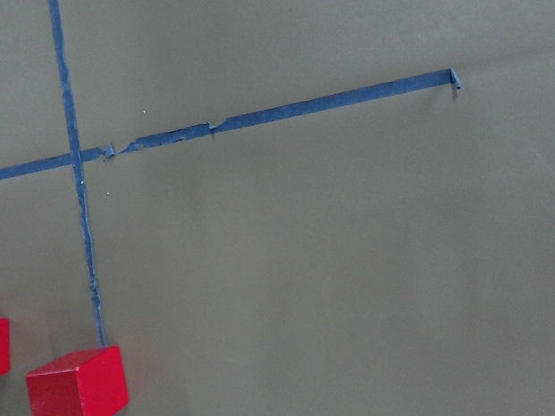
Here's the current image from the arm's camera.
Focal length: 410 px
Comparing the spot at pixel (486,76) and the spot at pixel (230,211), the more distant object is the spot at pixel (230,211).
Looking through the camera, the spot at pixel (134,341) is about 0.35 metres away.
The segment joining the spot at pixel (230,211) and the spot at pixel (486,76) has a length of 0.21 metres.
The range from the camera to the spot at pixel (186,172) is 0.33 metres.
